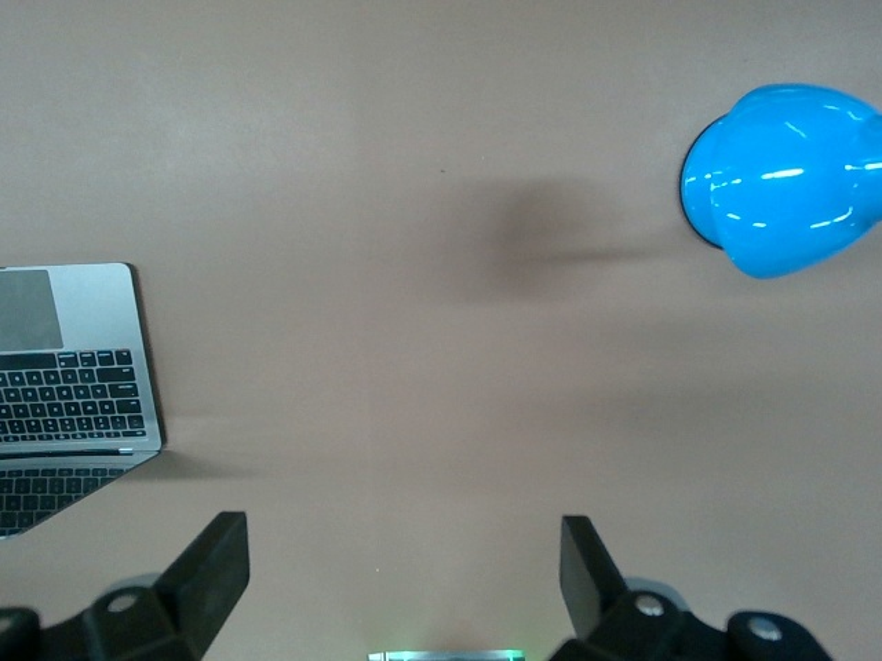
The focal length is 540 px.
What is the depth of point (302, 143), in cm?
52.8
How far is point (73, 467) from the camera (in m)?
0.595
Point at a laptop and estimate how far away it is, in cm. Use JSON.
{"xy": [80, 420], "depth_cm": 58.4}
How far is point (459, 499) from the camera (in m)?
0.616
